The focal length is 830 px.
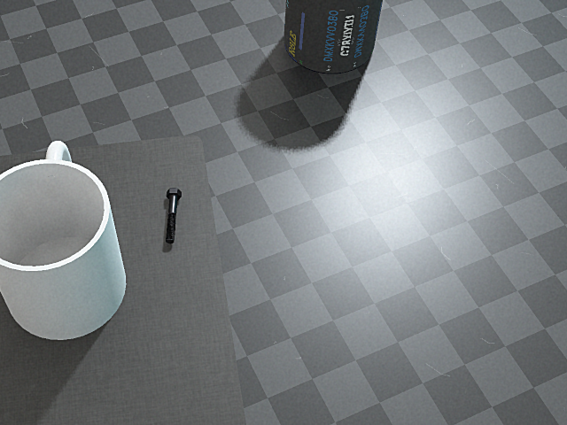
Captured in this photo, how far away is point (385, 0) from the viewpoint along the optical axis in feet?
2.358

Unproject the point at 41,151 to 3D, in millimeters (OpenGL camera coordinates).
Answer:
(-179, 45, -608)

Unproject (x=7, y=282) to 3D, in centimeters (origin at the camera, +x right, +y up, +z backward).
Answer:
(-15.9, -4.0, -47.2)

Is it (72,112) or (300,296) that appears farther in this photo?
(72,112)

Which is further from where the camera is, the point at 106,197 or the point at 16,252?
the point at 16,252

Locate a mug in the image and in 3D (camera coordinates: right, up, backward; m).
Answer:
(48, 232), at (-0.158, -0.013, -0.552)

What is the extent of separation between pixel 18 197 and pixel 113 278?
0.078 meters

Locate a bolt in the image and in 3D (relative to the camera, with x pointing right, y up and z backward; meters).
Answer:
(172, 212), at (-0.077, 0.000, -0.574)

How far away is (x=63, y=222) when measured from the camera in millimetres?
547

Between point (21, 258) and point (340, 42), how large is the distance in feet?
0.930

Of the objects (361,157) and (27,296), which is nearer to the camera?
(27,296)

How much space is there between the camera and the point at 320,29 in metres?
0.624

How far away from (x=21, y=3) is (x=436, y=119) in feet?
1.181

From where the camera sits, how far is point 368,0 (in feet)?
1.995

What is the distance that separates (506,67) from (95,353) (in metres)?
0.396

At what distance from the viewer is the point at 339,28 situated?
622mm

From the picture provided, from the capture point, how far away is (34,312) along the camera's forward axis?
49.5 centimetres

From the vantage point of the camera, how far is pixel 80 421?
0.493 meters

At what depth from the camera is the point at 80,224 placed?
54.8 cm
